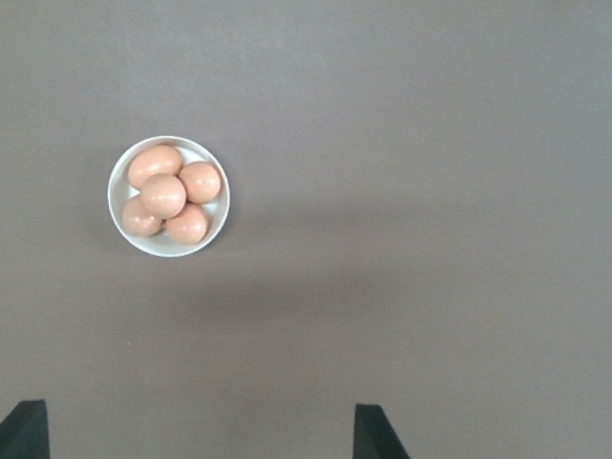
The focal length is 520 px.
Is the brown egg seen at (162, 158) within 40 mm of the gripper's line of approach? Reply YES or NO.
NO
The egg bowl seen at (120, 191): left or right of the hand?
left
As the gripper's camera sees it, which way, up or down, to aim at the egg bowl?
up
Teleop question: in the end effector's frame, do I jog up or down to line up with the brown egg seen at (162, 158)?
up
